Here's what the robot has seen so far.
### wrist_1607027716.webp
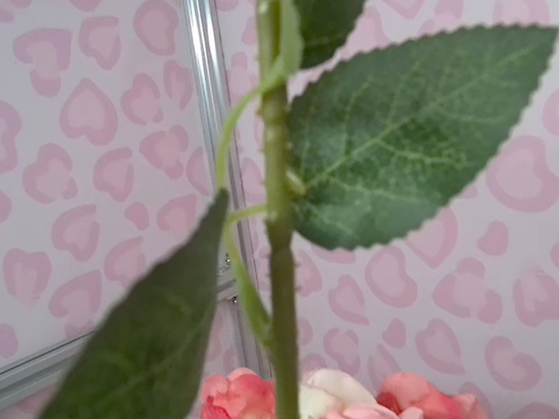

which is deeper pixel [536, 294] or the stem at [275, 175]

pixel [536, 294]

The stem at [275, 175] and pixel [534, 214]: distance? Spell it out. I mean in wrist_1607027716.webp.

fifty-two centimetres

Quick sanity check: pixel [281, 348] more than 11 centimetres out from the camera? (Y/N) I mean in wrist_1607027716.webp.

N

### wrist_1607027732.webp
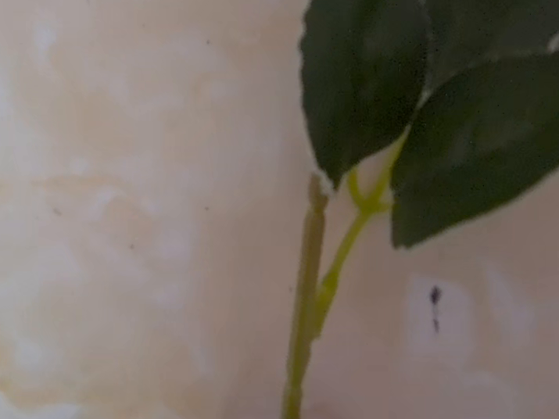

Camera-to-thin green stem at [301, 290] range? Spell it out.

ten centimetres

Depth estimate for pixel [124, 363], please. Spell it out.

ten centimetres

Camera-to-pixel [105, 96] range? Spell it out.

ten centimetres

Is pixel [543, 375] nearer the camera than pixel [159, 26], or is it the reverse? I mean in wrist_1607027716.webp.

pixel [543, 375]

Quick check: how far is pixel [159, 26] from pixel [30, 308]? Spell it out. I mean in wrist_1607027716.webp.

thirty-seven centimetres

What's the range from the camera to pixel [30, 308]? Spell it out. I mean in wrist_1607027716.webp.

fifty-nine centimetres

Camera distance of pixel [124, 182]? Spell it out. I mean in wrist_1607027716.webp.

sixty-seven centimetres

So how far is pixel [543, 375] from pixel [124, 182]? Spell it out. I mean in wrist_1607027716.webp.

fifty-three centimetres

